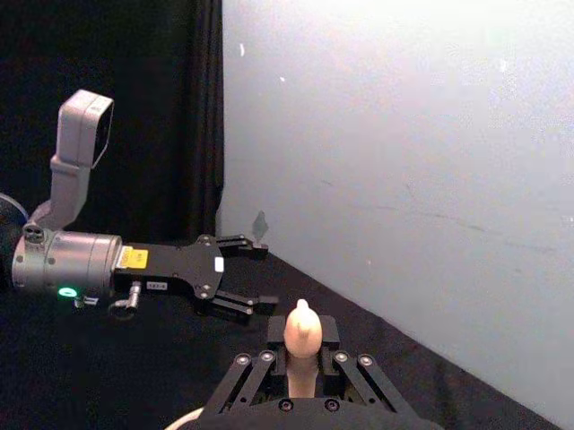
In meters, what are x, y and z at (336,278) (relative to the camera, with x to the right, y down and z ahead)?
(0.091, 0.111, 0.625)

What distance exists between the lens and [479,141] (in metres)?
0.409

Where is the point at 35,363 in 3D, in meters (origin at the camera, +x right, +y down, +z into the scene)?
(-0.277, 0.164, 0.388)

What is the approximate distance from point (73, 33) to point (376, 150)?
726 millimetres

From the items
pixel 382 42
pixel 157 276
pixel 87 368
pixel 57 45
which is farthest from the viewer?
pixel 57 45

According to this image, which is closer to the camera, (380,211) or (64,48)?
(380,211)

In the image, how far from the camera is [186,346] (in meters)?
0.438

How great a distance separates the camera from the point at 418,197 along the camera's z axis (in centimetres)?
48.0

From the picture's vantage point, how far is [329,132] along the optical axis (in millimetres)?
614

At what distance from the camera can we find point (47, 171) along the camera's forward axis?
2.680ft

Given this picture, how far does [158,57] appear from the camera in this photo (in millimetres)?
874

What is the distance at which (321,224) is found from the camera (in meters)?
0.649

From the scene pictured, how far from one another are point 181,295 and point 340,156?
0.370m

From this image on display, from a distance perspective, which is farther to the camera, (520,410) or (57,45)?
(57,45)

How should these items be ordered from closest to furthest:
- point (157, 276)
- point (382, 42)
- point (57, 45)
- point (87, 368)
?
point (157, 276) < point (87, 368) < point (382, 42) < point (57, 45)

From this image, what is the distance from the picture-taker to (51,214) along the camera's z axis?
0.895 ft

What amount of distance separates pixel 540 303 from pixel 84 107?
1.496 ft

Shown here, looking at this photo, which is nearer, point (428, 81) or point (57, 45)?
point (428, 81)

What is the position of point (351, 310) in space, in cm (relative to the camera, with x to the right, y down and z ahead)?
(10.4, 15.0, 55.6)

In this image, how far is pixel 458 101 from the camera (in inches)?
16.72

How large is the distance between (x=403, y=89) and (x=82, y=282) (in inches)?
17.69

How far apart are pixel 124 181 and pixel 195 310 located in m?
0.688

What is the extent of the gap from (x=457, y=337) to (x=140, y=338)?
1.327ft
